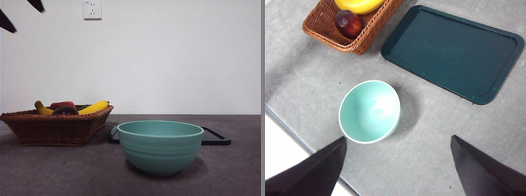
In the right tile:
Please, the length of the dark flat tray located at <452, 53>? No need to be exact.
27 centimetres
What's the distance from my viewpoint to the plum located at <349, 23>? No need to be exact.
43 centimetres
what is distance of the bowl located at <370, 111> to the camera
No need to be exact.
39 centimetres
